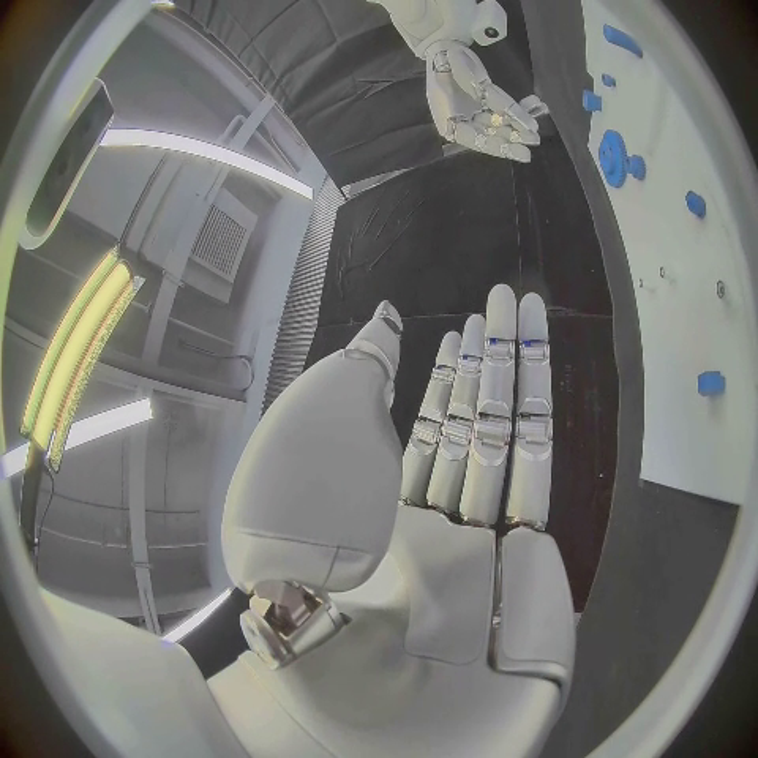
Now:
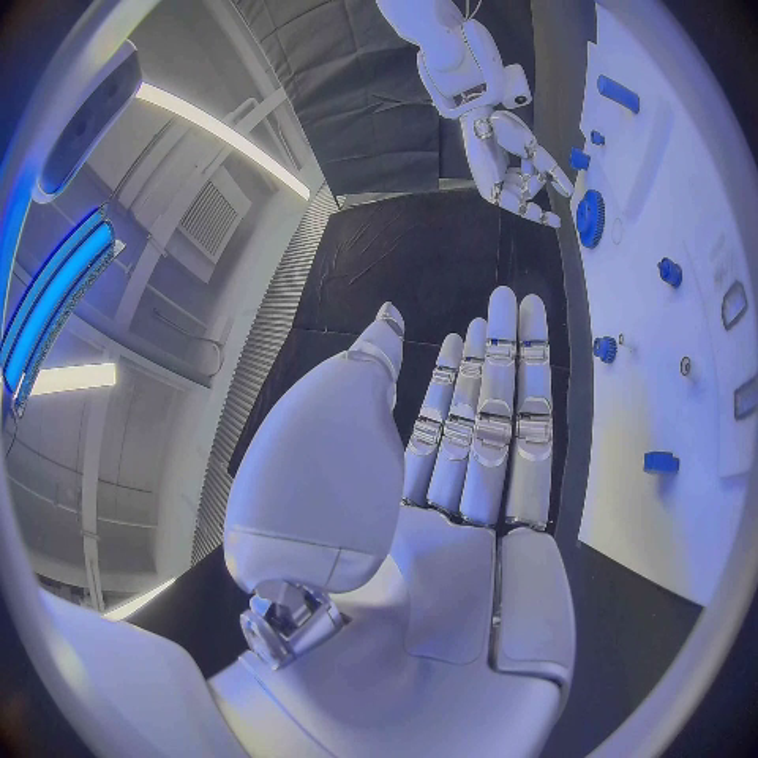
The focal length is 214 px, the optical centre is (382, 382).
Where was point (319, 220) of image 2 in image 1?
[328, 215]
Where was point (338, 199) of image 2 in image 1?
[343, 190]
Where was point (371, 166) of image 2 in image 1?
[372, 150]
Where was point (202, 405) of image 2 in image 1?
[240, 419]
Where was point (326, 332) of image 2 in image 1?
[352, 323]
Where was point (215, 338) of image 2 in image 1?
[243, 353]
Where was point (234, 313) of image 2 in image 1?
[258, 325]
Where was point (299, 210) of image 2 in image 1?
[306, 211]
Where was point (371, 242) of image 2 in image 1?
[385, 224]
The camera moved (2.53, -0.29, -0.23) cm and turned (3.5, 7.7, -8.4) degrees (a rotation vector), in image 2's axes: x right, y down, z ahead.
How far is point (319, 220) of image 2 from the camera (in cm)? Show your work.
In image 1: (328, 215)
Lens distortion: too large to triangulate
Depth by eye: about 157.1 cm
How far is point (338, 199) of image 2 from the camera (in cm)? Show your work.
In image 1: (343, 190)
Lens distortion: too large to triangulate
Depth by eye: about 142.1 cm
